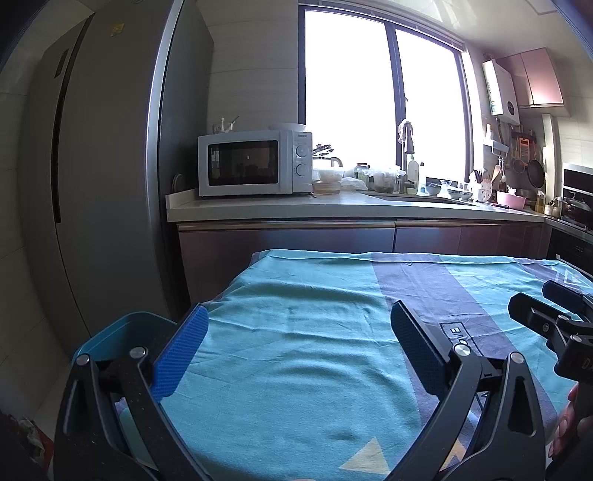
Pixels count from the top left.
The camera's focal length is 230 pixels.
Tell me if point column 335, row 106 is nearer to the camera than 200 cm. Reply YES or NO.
YES
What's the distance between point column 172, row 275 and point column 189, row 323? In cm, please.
Roughly 71.6 cm in a straight line.
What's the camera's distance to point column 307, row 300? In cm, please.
The camera is 32.1 cm from point column 307, row 300.
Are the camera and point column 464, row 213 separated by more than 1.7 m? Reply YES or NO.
NO
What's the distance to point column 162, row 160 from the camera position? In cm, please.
Somewhere near 60.9 cm.
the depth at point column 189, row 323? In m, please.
Approximately 0.088 m.
